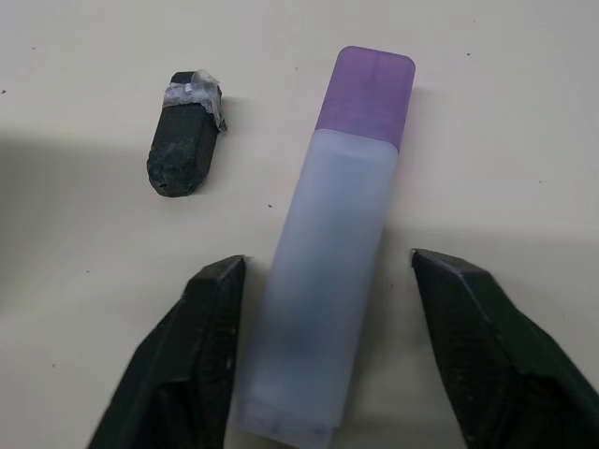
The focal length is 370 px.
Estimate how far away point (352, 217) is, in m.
0.097
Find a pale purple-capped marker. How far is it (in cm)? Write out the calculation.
Location: (367, 98)
Edge pixels: (328, 84), (407, 104)
Size in pixels = sqrt((407 - 328)**2 + (104 - 84)**2) = 81 px
Real size ~ 2.5 cm
Distance from the camera = focal length * real size / size in pixels = 370 * 2.5 / 81 = 11.4 cm
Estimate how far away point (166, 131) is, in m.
0.112
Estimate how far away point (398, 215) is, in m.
0.115
